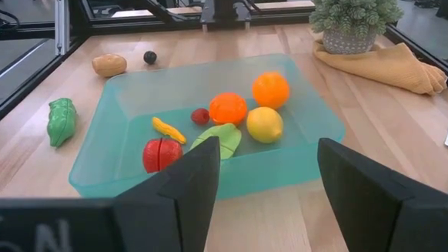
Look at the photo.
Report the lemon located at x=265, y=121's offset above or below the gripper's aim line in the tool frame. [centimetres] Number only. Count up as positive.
-6.0
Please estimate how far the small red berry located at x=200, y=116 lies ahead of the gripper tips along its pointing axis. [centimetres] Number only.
22.3
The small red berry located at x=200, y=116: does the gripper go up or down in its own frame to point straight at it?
down
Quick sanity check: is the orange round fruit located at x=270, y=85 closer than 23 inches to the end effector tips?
yes
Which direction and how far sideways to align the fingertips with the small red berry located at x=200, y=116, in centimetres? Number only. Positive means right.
-7.2
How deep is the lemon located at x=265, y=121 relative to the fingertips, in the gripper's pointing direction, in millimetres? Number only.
179
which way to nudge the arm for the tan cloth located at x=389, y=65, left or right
right
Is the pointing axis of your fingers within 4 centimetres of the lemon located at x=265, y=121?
no
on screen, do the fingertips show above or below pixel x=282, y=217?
above
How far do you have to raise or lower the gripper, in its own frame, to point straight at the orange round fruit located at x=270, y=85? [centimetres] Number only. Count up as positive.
-3.1
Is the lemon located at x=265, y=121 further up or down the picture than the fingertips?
up
